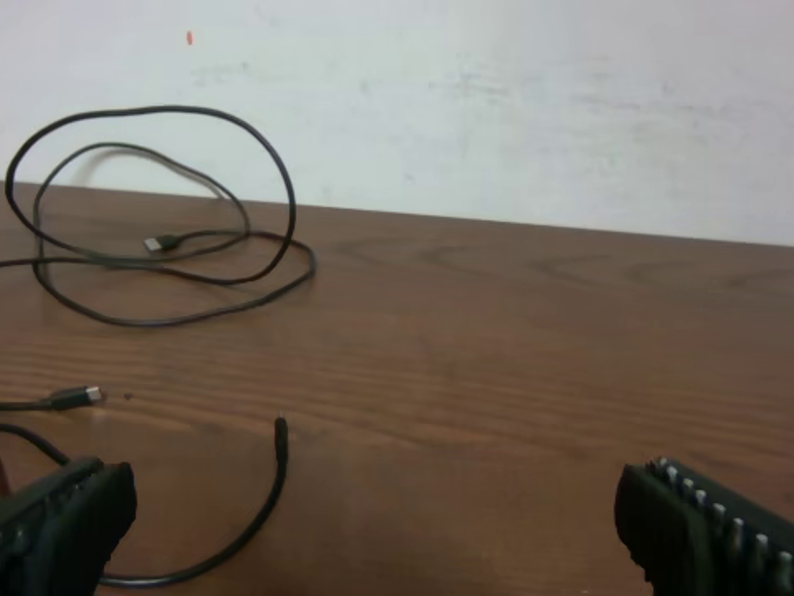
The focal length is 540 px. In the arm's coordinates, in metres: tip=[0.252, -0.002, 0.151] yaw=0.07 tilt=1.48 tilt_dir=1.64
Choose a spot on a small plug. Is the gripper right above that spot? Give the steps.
Small plug: at (71, 398)
Going straight down, the gripper lands: below the image
Gap right in the image ≈ -0.174 m
Gap up in the image ≈ 0.180 m
Image right, in the arm's axes = (cos(yaw), sin(yaw)) = (cos(0.07), sin(0.07)) = (0.998, 0.070)
Image up, in the arm's axes = (-sin(yaw), cos(yaw)) = (-0.070, 0.998)
Move = gap right × image right + gap up × image up = -0.174 × (0.998, 0.070) + 0.180 × (-0.070, 0.998) = (-0.186, 0.167) m
Target = tip + move = (0.252, -0.002) + (-0.186, 0.167) = (0.066, 0.165) m
Length of the move = √((-0.186)² + 0.167²) = 0.250 m
Lined up (within 0.02 m)? 0.250 ≥ 0.02, so no
